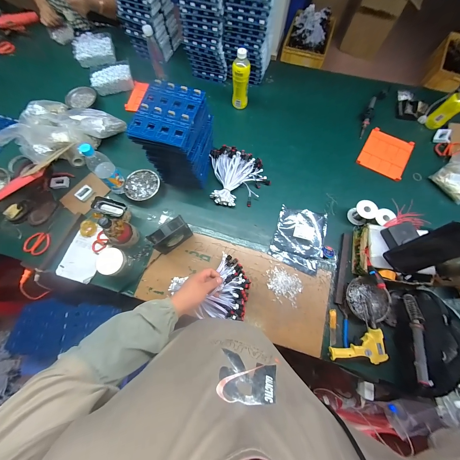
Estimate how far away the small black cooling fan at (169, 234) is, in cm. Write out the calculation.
Endpoints: (153, 247), (186, 223)
Actual size ≈ 13.5 cm
Apparent size = √((186 − 153)² + (247 − 223)²) = 41 px
Focal length ≈ 200 px
Depth = focal length × actual size / apparent size = 200 × 13.5 / 41 = 65.9 cm
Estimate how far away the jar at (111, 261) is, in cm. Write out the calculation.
Endpoints: (95, 261), (127, 261)
Actual size ≈ 10.2 cm
Apparent size = 127 − 95 = 32 px
Depth = focal length × actual size / apparent size = 200 × 10.2 / 32 = 63.7 cm
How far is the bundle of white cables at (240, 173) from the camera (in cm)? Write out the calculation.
Endpoints: (232, 146), (232, 207)
Actual size ≈ 23.1 cm
Apparent size = 207 − 146 = 61 px
Depth = focal length × actual size / apparent size = 200 × 23.1 / 61 = 75.7 cm
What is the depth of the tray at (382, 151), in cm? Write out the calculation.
Endpoints: (364, 144), (407, 163)
Actual size ≈ 19.0 cm
Apparent size = √((407 − 364)² + (163 − 144)²) = 47 px
Depth = focal length × actual size / apparent size = 200 × 19.0 / 47 = 80.9 cm
